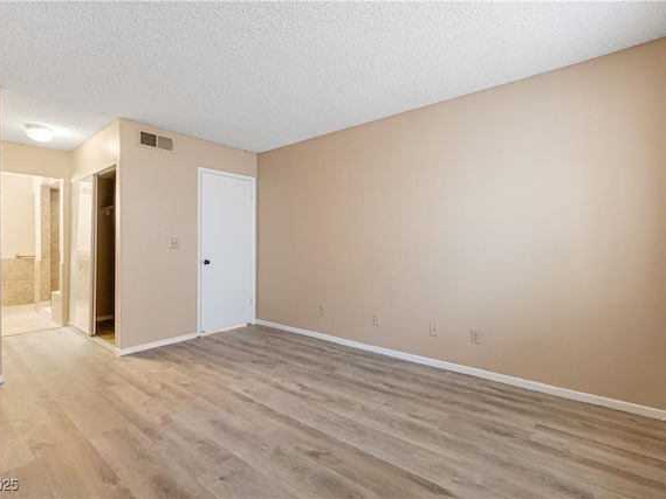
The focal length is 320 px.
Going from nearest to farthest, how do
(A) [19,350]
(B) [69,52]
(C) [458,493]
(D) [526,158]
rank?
(C) [458,493] < (B) [69,52] < (D) [526,158] < (A) [19,350]

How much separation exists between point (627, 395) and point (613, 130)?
1.91 m

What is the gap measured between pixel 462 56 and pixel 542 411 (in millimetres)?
2654

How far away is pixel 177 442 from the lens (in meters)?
1.94

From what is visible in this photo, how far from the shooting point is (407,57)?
7.90 ft

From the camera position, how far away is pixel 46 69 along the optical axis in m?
2.47

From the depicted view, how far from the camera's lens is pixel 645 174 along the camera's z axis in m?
2.29

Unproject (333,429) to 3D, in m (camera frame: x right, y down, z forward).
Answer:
(0.00, 1.18, 2.11)

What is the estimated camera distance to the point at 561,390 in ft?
8.44

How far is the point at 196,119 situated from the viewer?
355cm

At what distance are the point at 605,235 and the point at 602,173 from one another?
459mm

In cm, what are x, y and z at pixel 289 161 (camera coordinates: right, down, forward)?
(-62, -124, 453)

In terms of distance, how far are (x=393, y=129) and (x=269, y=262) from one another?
99.7 inches

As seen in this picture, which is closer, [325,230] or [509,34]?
[509,34]

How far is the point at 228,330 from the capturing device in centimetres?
451

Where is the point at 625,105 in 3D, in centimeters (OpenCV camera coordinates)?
(209, -103, 235)

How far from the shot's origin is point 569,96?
8.34 feet

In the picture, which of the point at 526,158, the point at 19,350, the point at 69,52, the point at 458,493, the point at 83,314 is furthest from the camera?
the point at 83,314

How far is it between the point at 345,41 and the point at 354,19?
8.6 inches

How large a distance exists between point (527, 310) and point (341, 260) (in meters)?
2.00

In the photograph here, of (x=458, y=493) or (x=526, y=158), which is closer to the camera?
(x=458, y=493)

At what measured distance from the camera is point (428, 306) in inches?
128

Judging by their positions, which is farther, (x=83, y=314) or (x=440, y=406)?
(x=83, y=314)
